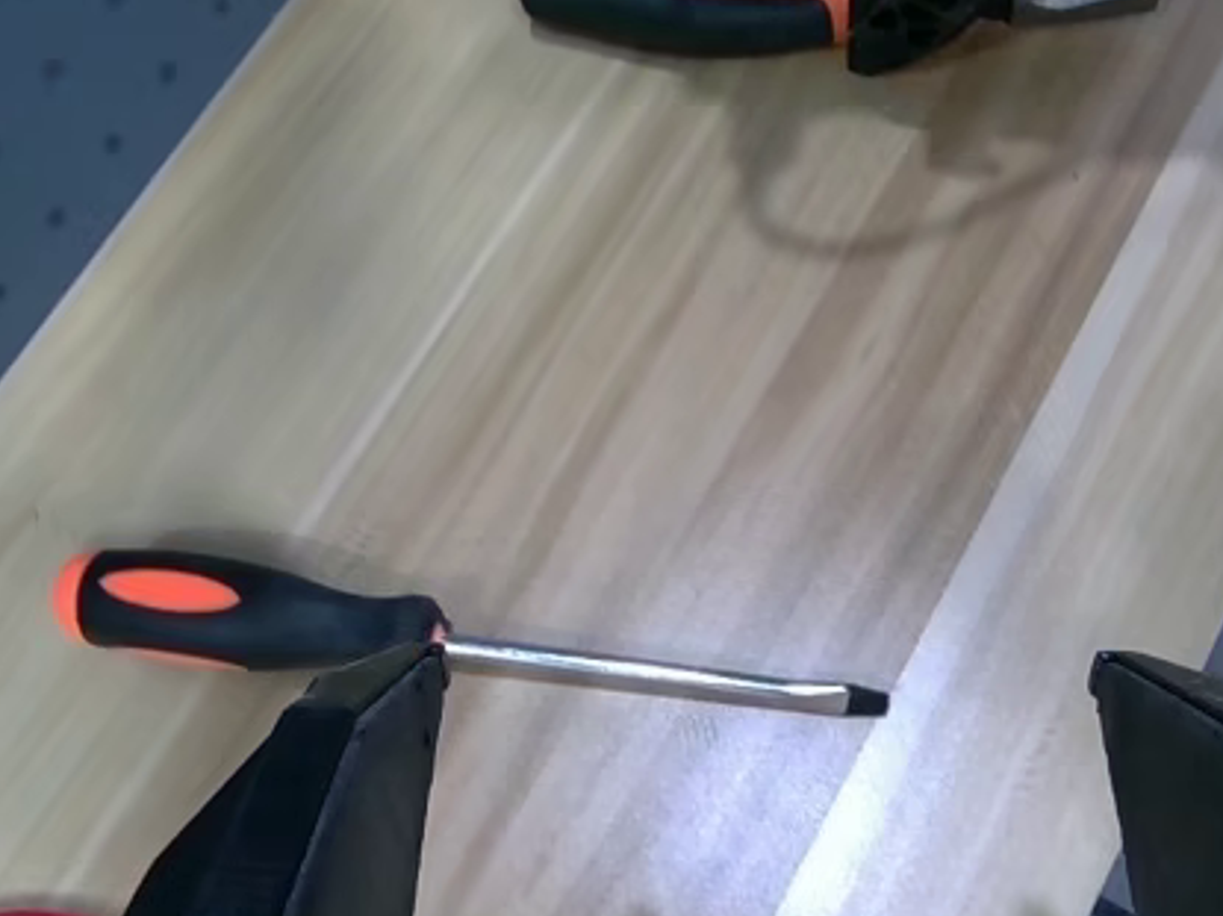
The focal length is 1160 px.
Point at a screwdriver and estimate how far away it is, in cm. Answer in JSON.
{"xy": [213, 611], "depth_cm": 24.6}
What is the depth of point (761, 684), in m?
0.24
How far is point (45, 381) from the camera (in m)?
0.29
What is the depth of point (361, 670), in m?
0.11
